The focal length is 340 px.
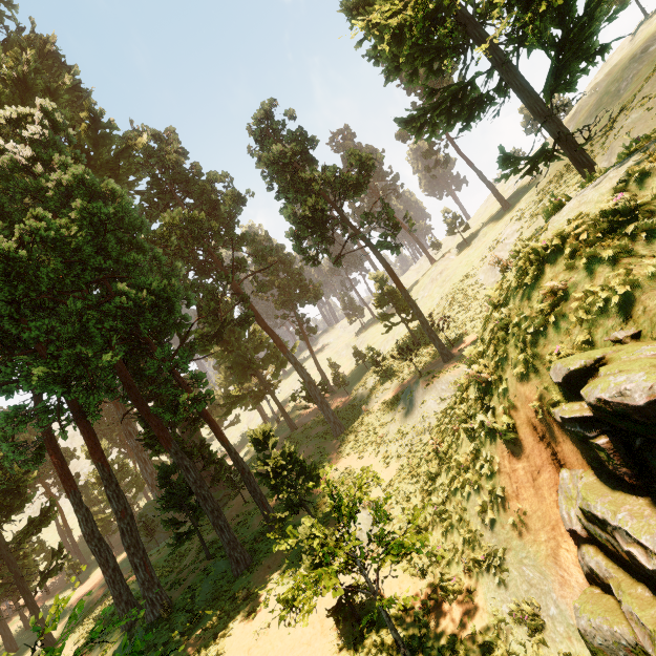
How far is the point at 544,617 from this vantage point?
747 centimetres

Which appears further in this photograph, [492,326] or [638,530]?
[492,326]

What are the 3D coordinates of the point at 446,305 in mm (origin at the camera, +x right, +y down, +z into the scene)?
(12759, -2386, 36171)

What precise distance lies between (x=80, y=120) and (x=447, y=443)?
47.6 meters

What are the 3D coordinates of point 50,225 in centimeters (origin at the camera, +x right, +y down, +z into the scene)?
(-1310, -487, 1575)

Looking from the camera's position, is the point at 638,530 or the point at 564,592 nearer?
the point at 638,530

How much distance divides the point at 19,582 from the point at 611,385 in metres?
37.7

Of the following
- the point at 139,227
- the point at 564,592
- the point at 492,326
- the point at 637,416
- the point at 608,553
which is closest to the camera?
the point at 637,416

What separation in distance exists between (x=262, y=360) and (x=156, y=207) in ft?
65.7

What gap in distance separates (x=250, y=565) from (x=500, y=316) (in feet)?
56.7

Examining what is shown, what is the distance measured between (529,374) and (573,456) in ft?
6.20

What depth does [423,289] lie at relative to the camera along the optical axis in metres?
48.0

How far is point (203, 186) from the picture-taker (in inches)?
1265

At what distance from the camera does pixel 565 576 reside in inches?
287

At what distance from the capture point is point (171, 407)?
57.1ft

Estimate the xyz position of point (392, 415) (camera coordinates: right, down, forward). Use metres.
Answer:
(4.63, 6.27, 24.32)

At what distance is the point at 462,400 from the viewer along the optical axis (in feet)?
41.2

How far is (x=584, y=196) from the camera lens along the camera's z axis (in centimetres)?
743

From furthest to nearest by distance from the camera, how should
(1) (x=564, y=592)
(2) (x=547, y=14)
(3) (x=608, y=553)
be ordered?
(2) (x=547, y=14), (1) (x=564, y=592), (3) (x=608, y=553)

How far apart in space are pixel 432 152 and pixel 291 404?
45126mm

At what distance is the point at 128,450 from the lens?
54.9m

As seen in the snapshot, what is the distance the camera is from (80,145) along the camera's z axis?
2814cm

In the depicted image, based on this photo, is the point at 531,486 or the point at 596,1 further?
the point at 596,1
